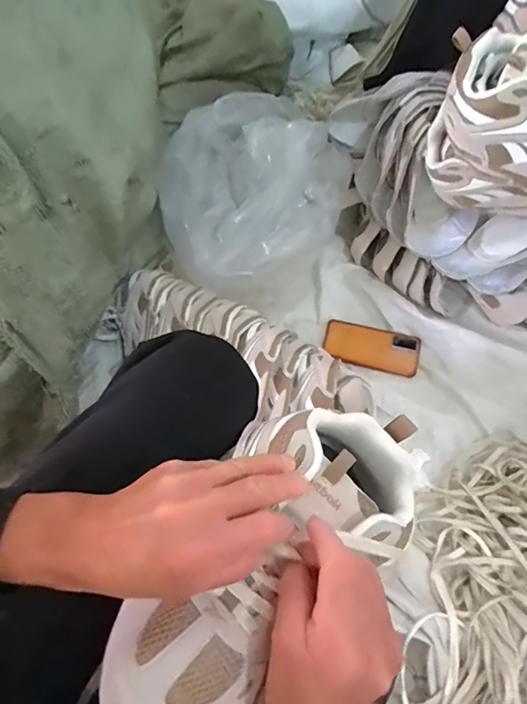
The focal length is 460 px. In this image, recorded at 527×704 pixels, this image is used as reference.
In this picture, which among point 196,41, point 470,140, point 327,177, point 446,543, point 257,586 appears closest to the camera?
point 257,586

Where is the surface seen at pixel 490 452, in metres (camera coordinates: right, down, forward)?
(0.344, 0.152, 0.693)

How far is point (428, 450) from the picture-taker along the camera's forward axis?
0.719m

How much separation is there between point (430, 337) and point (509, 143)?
1.113 feet

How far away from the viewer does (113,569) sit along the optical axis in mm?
238

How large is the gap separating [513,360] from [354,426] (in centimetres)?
50.7

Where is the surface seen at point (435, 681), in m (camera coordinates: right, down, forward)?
(0.208, 0.399, 0.554)

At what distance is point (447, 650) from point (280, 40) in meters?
1.157

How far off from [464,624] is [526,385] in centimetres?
35.5

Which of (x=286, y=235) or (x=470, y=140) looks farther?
(x=286, y=235)

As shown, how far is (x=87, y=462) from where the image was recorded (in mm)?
330

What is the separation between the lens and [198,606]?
27.2cm

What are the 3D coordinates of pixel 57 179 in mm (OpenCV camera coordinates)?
(-235, -197, 524)

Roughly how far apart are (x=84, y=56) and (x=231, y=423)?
0.456 meters

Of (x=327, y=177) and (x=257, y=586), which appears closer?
(x=257, y=586)

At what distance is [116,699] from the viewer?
258mm

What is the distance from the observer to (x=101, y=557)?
0.235 m

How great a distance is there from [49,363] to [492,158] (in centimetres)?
59.6

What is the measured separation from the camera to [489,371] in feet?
2.421

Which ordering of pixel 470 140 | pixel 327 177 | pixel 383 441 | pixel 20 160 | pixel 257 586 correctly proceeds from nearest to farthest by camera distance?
pixel 257 586 < pixel 383 441 < pixel 20 160 < pixel 470 140 < pixel 327 177

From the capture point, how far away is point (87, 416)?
1.137ft

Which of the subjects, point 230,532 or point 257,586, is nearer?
point 230,532

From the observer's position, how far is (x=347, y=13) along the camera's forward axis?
3.803 feet
